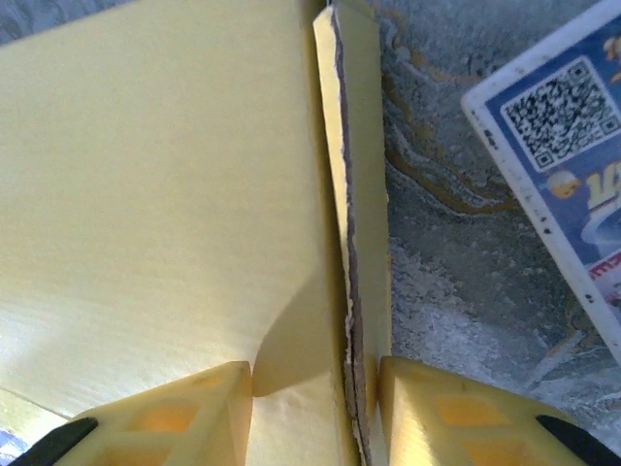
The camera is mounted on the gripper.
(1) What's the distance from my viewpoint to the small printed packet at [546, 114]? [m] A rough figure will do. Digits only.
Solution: 0.06
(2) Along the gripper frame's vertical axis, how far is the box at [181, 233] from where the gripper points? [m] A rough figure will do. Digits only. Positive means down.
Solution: -0.03
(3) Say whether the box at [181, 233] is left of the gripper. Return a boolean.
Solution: True
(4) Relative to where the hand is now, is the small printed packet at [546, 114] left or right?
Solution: right
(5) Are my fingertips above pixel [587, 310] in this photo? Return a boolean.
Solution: False
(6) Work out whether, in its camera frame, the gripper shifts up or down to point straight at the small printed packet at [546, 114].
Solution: up
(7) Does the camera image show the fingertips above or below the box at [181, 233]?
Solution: Below
